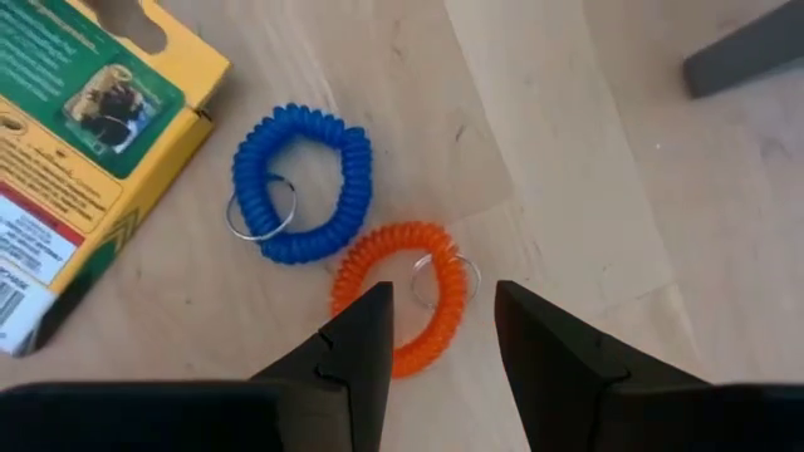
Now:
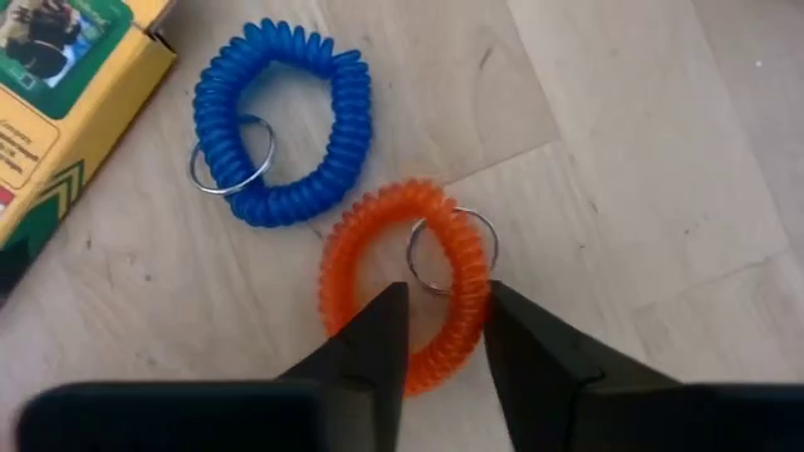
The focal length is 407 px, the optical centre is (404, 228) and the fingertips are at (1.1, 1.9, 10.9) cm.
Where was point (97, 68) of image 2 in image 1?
[155, 138]
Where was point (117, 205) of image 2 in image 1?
[162, 242]
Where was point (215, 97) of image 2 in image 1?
[250, 164]
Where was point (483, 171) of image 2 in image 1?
[455, 222]
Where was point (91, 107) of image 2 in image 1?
[149, 168]
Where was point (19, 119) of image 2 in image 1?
[90, 178]
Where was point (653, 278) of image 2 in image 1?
[579, 301]
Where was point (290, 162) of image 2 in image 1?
[308, 214]
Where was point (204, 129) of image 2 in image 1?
[240, 189]
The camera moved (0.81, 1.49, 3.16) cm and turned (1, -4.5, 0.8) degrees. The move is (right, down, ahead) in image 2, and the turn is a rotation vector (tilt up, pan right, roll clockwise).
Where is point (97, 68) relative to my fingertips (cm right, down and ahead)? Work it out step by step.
Match in image 1: (155, 138)
Lens distortion: small
Corrected for the turn = (155, 138) rotated by (-1, 4.5, -0.8) degrees = (197, 152)
Parallax in x = 197 - 97 = 100 px
Pixels from centre = 197 - 404 = -207 px
Depth = (focal length * move right - pixels from centre * move ahead) / parallax = (407 * 0.81 - (-207) * 3.16) / 100 = (329.67 - (-654.12)) / 100 = 983.79 / 100 = 9.8 cm
Right of the camera = (x - centre x) * depth / focal length = (97 - 404) * 9.8 / 407 = -7.4 cm
Down from the camera = (y - centre y) * depth / focal length = (68 - 228) * 9.8 / 407 = -3.9 cm
From the fingertips = (right, down, depth) - fingertips = (-7.4, -3.9, 9.8) - (1.1, 1.9, 10.9) = (-8.5, -5.8, -1.1) cm
Between the fingers? no
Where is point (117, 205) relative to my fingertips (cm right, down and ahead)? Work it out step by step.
Match in image 1: (162, 242)
Lens distortion: small
Corrected for the turn = (162, 242) rotated by (-1, 4.5, -0.8) degrees = (204, 251)
Parallax in x = 204 - 117 = 87 px
Pixels from centre = 204 - 404 = -200 px
Depth = (focal length * move right - pixels from centre * move ahead) / parallax = (407 * 0.81 - (-200) * 3.16) / 87 = (329.67 - (-632)) / 87 = 961.67 / 87 = 11.1 cm
Right of the camera = (x - centre x) * depth / focal length = (117 - 404) * 11.1 / 407 = -7.8 cm
Down from the camera = (y - centre y) * depth / focal length = (205 - 228) * 11.1 / 407 = -0.6 cm
From the fingertips = (right, down, depth) - fingertips = (-7.8, -0.6, 11.1) - (1.1, 1.9, 10.9) = (-8.9, -2.5, 0.2) cm
Between the fingers? no
